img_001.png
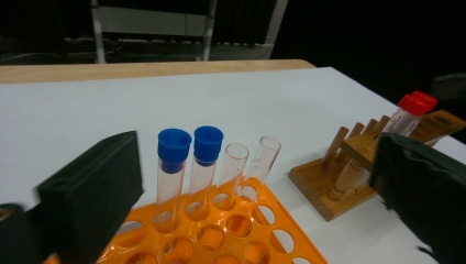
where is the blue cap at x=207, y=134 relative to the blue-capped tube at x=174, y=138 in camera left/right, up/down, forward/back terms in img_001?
right 16mm; up 2mm; forward 16mm
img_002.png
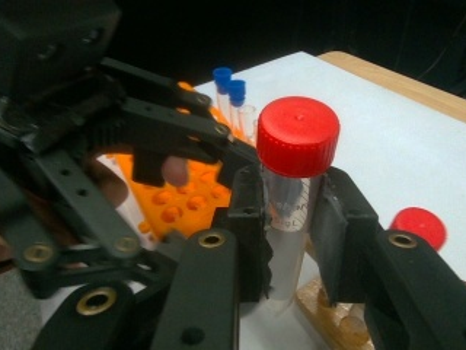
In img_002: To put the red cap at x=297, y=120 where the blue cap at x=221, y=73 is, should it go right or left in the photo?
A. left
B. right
A
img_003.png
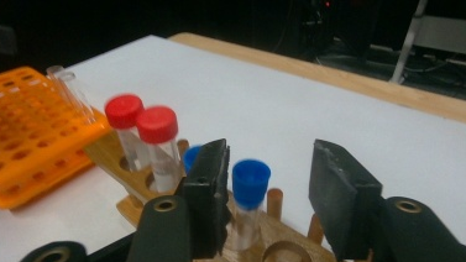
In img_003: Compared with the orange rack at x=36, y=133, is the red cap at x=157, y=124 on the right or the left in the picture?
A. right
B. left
A
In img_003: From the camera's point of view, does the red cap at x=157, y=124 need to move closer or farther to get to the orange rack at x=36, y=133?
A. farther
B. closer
A
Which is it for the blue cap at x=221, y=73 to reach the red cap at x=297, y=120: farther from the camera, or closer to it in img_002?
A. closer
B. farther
A
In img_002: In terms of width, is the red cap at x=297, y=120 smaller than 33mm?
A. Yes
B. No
A
